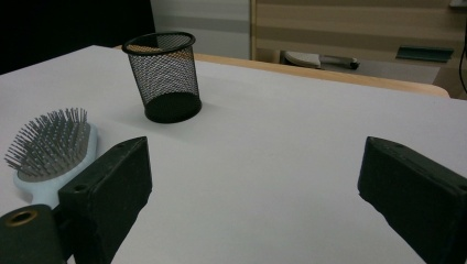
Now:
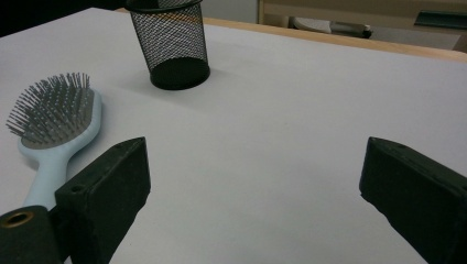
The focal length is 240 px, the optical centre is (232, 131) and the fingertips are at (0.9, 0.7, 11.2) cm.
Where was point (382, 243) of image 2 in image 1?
out of view
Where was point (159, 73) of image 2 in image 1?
[153, 107]
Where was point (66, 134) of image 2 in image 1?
[61, 167]
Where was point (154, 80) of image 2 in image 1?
[149, 114]
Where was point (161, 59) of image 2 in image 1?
[156, 95]
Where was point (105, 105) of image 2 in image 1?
[100, 138]
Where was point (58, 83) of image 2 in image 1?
[57, 118]
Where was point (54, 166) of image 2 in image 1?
[47, 198]
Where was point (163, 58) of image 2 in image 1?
[158, 93]
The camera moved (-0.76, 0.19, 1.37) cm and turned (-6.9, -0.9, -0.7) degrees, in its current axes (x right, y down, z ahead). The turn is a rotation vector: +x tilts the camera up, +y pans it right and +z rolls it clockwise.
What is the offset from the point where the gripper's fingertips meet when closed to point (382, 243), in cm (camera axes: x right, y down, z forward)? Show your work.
Same point in image 1: out of view, so can't triangulate
Estimated depth ≈ 15.7 cm
Right of the camera = (x − centre x) × depth / focal length = (382 − 232) × 15.7 / 240 = 9.8 cm
Down from the camera = (y − centre y) × depth / focal length = (243 − 131) × 15.7 / 240 = 7.3 cm
From the fingertips = (right, down, depth) − fingertips = (9.8, 7.3, 15.7) − (0.9, 0.7, 11.2) = (8.9, 6.6, 4.5) cm
Between the fingers? no
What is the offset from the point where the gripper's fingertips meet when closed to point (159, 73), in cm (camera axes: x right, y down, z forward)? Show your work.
Same point in image 1: (153, 107)
Lens distortion: small
Without the rotation = (153, 107) rotated by (6.9, 0.9, 0.7) degrees = (156, 77)
Shift in y = 77 − 73 = 4 px, too small to triangulate
Estimated depth ≈ 29.5 cm
Right of the camera = (x − centre x) × depth / focal length = (159 − 232) × 29.5 / 240 = -9.0 cm
Down from the camera = (y − centre y) × depth / focal length = (73 − 131) × 29.5 / 240 = -7.1 cm
From the fingertips = (right, down, depth) − fingertips = (-9.0, -7.1, 29.5) − (0.9, 0.7, 11.2) = (-9.9, -7.8, 18.3) cm
Between the fingers? no
